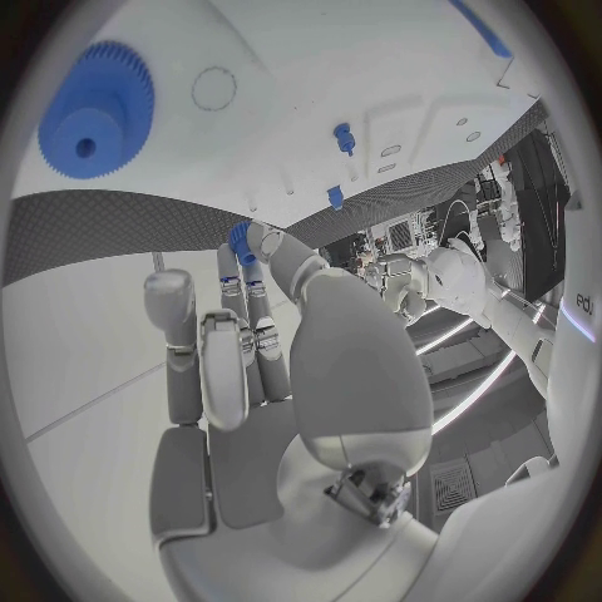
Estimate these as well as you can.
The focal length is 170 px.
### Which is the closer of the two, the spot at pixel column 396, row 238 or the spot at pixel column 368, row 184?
The spot at pixel column 368, row 184.

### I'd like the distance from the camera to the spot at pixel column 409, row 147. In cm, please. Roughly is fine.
14 centimeters.

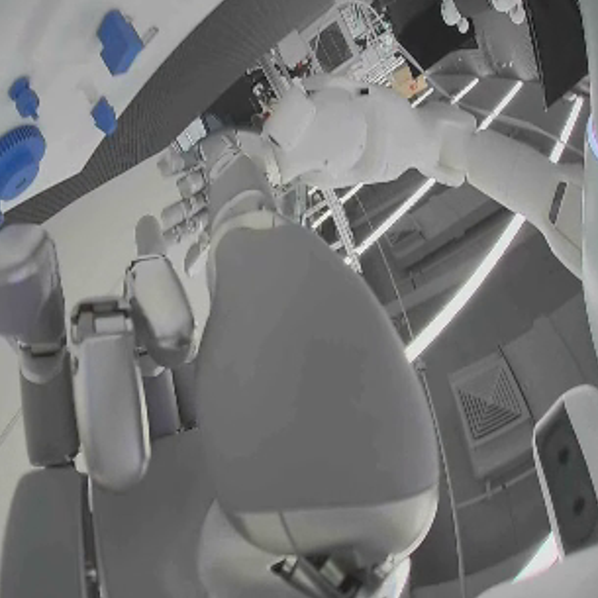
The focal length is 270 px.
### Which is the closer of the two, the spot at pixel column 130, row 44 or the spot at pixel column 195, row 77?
The spot at pixel column 130, row 44.

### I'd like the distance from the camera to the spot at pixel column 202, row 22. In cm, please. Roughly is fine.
19 centimeters.

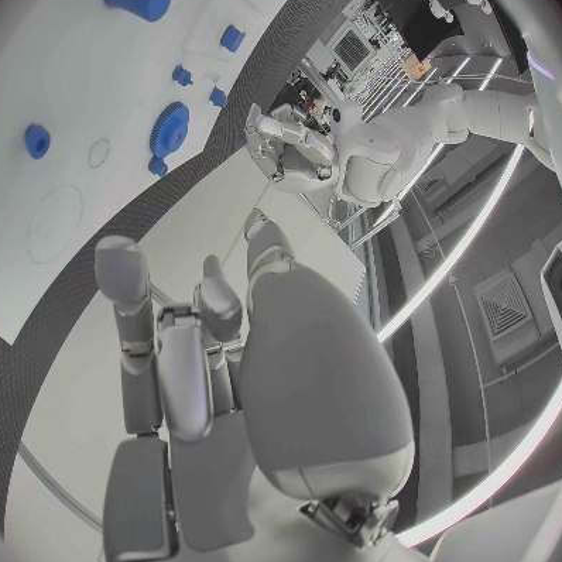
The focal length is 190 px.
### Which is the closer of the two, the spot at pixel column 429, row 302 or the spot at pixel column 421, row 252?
The spot at pixel column 429, row 302.

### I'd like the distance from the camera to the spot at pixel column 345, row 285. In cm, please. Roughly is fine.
159 centimeters.

